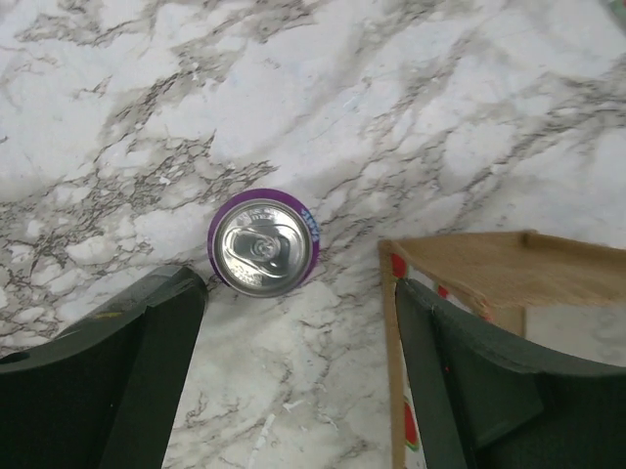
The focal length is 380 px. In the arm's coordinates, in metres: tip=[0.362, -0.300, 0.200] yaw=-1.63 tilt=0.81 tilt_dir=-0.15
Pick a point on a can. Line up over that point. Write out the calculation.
Can: pixel (264, 234)
Where the gripper would land: (292, 265)
Offset right in the picture ≈ -0.015 m
Offset up in the picture ≈ 0.018 m
Picture right, in the arm's axes = (cos(yaw), sin(yaw)) = (cos(-1.63), sin(-1.63)) = (-0.059, -0.998)
Picture up, in the arm's axes = (-sin(yaw), cos(yaw)) = (0.998, -0.059)
Move = offset right × picture right + offset up × picture up = -0.015 × (-0.059, -0.998) + 0.018 × (0.998, -0.059) = (0.019, 0.014) m
Target = tip + move = (0.362, -0.300) + (0.019, 0.014) = (0.381, -0.286) m
Length of the move = √(0.019² + 0.014²) = 0.024 m
Lined up to begin with (within 0.02 m)? 0.024 ≥ 0.02, so no
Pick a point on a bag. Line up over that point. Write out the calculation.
Bag: pixel (496, 276)
Where the gripper would land: (292, 265)
Offset right in the picture ≈ 0.119 m
Offset up in the picture ≈ -0.008 m
Picture right, in the arm's axes = (cos(yaw), sin(yaw)) = (cos(-1.63), sin(-1.63)) = (-0.059, -0.998)
Picture up, in the arm's axes = (-sin(yaw), cos(yaw)) = (0.998, -0.059)
Move = offset right × picture right + offset up × picture up = 0.119 × (-0.059, -0.998) + (-0.008) × (0.998, -0.059) = (-0.015, -0.118) m
Target = tip + move = (0.362, -0.300) + (-0.015, -0.118) = (0.347, -0.418) m
Length of the move = √((-0.015)² + (-0.118)²) = 0.119 m
Lined up to begin with (within 0.02 m)? 0.119 ≥ 0.02, so no
